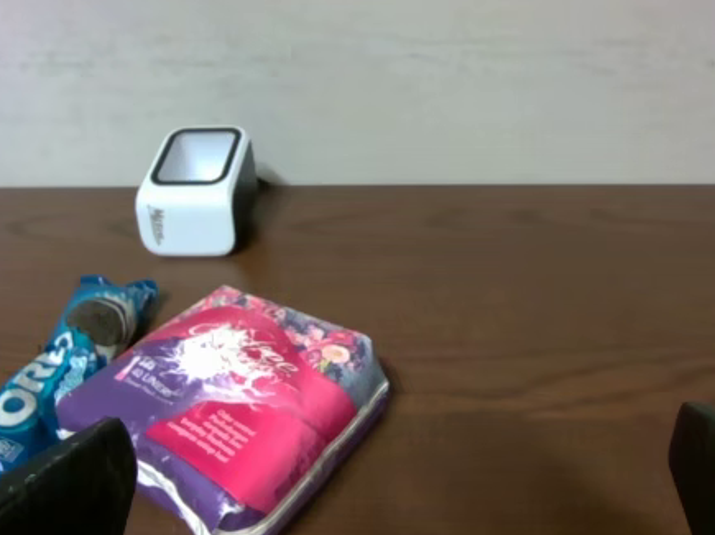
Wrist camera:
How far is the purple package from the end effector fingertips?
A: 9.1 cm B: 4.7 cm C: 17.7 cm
C: 17.7 cm
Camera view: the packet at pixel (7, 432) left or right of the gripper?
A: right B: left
B: left
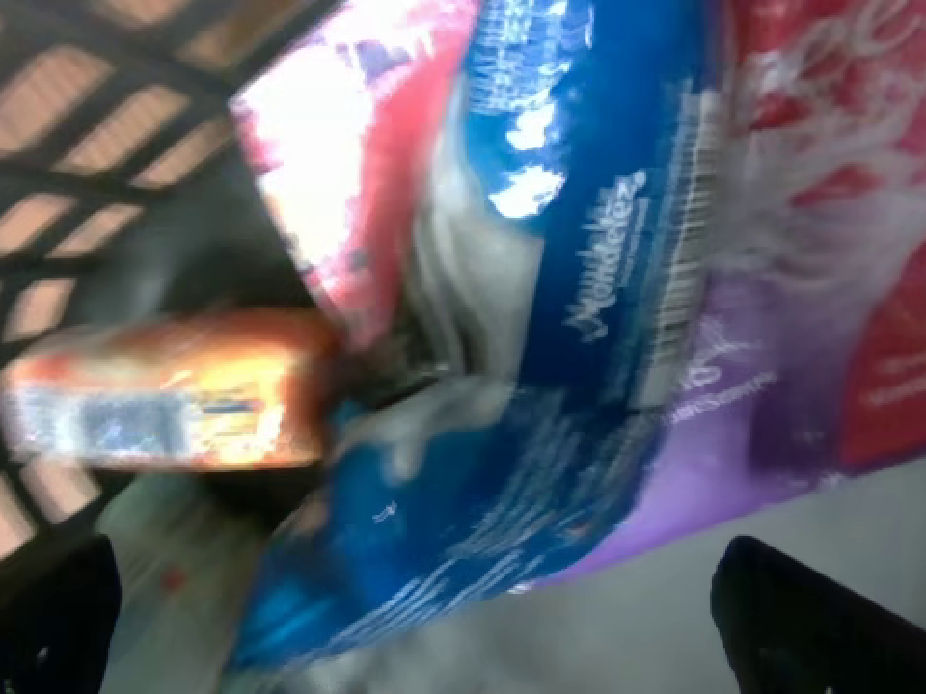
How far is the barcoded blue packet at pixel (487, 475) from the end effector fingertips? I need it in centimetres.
2.2 cm
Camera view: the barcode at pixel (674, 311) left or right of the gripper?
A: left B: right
B: right
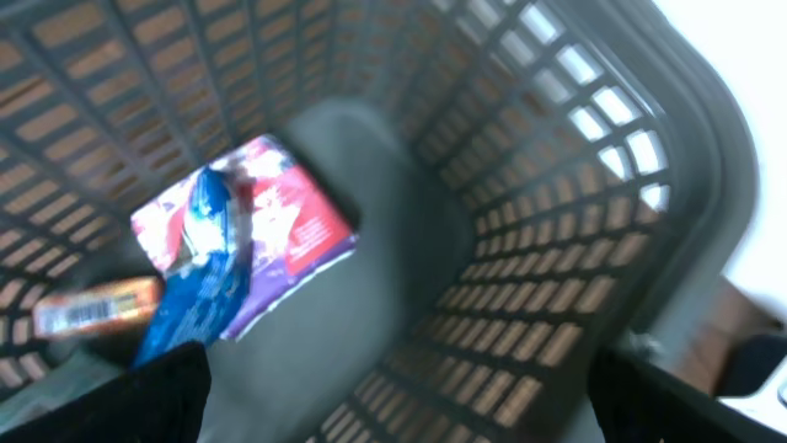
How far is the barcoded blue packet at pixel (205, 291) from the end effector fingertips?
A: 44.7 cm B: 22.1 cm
B: 22.1 cm
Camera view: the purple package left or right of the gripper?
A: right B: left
B: left
